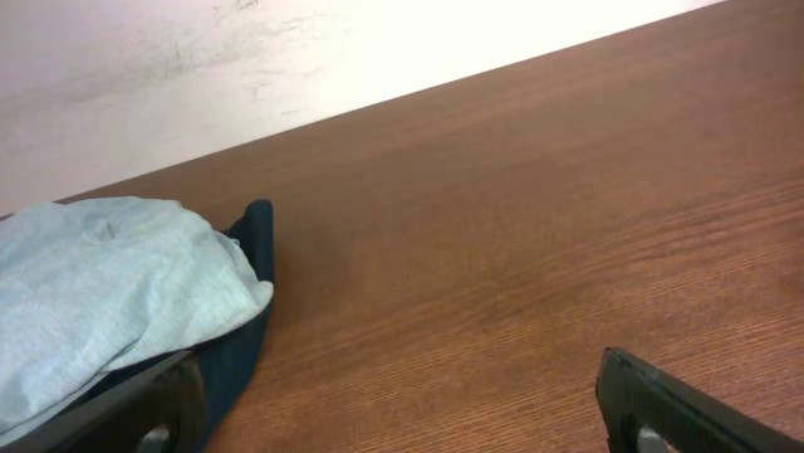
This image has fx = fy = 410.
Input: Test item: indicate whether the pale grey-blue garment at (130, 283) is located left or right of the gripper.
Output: left
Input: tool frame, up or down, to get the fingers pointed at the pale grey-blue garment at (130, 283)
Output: down
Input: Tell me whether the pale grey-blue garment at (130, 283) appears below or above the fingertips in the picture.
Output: above
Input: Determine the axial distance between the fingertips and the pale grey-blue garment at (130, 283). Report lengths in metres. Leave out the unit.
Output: 0.126
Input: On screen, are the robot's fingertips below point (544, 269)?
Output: yes
